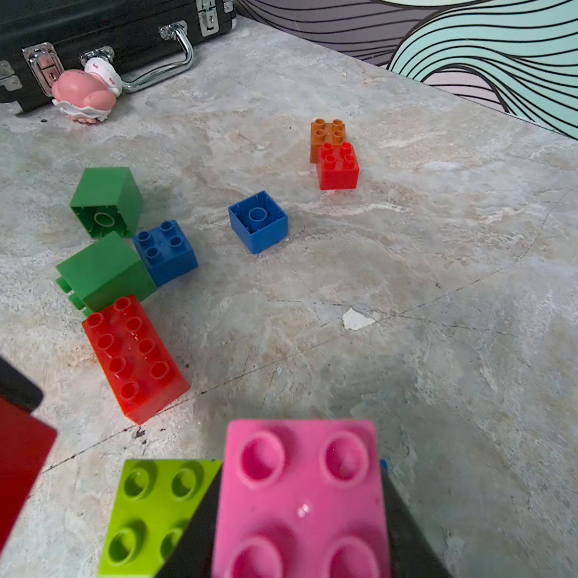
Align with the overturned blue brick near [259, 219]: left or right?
I'm going with left.
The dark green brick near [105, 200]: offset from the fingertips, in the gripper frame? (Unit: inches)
The fingertips will meet the dark green brick near [105, 200] after a gripper-frame move of 5.4 in to the left, 1.4 in up and 6.7 in forward.
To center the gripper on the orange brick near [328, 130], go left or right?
Pretty sure it's right.
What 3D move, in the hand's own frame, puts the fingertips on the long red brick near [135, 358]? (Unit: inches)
In the gripper's frame, the offset from the fingertips to the long red brick near [135, 358] is 3.5 in to the left, 1.0 in down and 3.2 in forward.
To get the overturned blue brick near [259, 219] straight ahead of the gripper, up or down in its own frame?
For pointing at the overturned blue brick near [259, 219], the required vertical shift in the gripper's frame is up.
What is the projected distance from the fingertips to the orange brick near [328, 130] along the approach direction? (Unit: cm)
Something like 27.8 cm.
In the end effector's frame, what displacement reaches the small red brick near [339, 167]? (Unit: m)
The TCP reaches the small red brick near [339, 167] after a tool-frame translation of 0.036 m to the right, 0.048 m up and 0.227 m forward.
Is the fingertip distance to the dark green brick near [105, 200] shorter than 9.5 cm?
no
